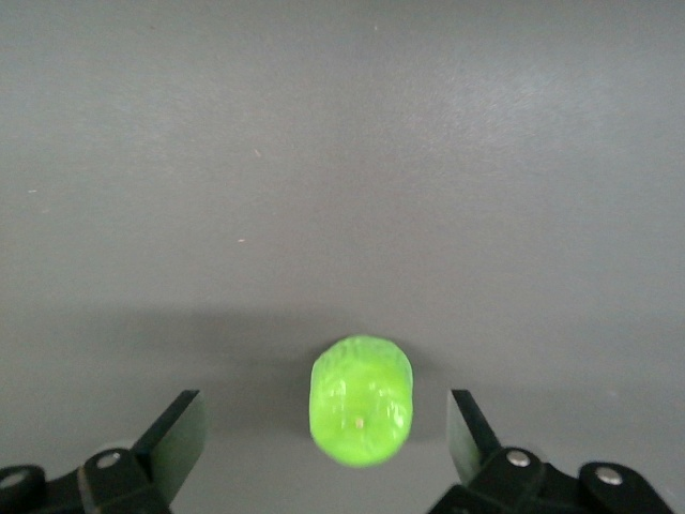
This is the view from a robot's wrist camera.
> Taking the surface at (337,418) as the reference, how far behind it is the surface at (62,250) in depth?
roughly 6.7cm
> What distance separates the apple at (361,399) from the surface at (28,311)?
roughly 26.4cm
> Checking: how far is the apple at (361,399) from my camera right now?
roughly 24.1cm
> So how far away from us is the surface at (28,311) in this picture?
roughly 31.2cm
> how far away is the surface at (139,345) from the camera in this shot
roughly 31.0cm
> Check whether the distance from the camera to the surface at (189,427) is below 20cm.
yes
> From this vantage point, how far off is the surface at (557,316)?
roughly 29.4cm
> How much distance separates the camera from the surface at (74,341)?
roughly 31.2cm
